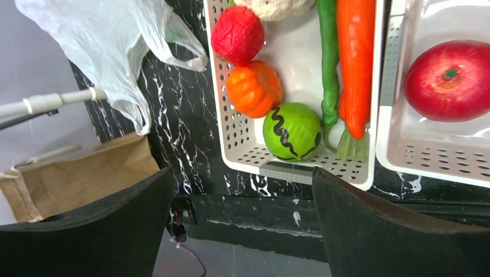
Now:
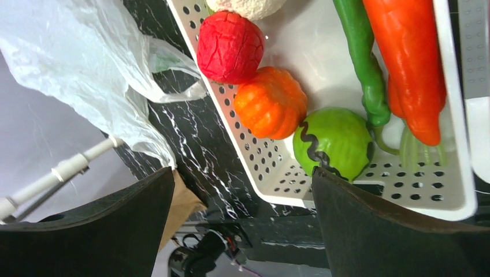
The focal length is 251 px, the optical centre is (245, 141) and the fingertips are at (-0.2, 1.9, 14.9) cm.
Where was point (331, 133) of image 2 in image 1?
[295, 117]
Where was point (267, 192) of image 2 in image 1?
[232, 159]
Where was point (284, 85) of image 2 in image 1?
[269, 77]
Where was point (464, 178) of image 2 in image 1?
[370, 164]
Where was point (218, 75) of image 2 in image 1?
[225, 51]
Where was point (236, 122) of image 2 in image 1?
[223, 96]
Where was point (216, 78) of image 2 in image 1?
[223, 53]
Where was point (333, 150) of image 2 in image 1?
[292, 130]
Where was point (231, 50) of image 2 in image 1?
[241, 35]
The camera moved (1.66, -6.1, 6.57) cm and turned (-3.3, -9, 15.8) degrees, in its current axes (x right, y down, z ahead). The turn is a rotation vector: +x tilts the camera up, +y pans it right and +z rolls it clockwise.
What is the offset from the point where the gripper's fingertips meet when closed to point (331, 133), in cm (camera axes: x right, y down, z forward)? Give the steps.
Match in image 1: (295, 117)
Lens distortion: small
With the camera's turn undone = (295, 117) rotated by (3.3, 9, -15.8) degrees = (327, 82)
Disparity in y = 82 - 133 = -51 px
Pixels from centre = 82 - 141 = -59 px
Depth = (focal length * move down - pixels from centre * move ahead) / disparity = (251 * (-6.1) - (-59) * 6.57) / (-51) = (-1531.1 - (-387.63)) / (-51) = -1143.47 / (-51) = 22.4 cm
Right of the camera = (x - centre x) * depth / focal length = (331 - 245) * 22.4 / 251 = 7.7 cm
Down from the camera = (y - centre y) * depth / focal length = (133 - 141) * 22.4 / 251 = -0.7 cm
Offset = (right, down, depth) - fingertips = (7.7, -0.7, 22.4) - (-0.2, 1.9, 14.9) = (7.9, -2.6, 7.5) cm
Between the fingers? no
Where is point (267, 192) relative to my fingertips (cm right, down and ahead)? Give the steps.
Match in image 1: (232, 159)
Lens distortion: small
With the camera's turn undone = (232, 159) rotated by (3.3, 9, -15.8) degrees = (274, 142)
Disparity in y = 142 - 192 = -50 px
Pixels from centre = 142 - 141 = 1 px
Depth = (focal length * move down - pixels from centre * move ahead) / disparity = (251 * (-6.1) - 1 * 6.57) / (-50) = (-1531.1 - 6.57) / (-50) = -1537.67 / (-50) = 30.8 cm
Right of the camera = (x - centre x) * depth / focal length = (267 - 245) * 30.8 / 251 = 2.7 cm
Down from the camera = (y - centre y) * depth / focal length = (192 - 141) * 30.8 / 251 = 6.3 cm
Offset = (right, down, depth) - fingertips = (2.7, 6.3, 30.8) - (-0.2, 1.9, 14.9) = (2.9, 4.4, 15.9) cm
Between the fingers? no
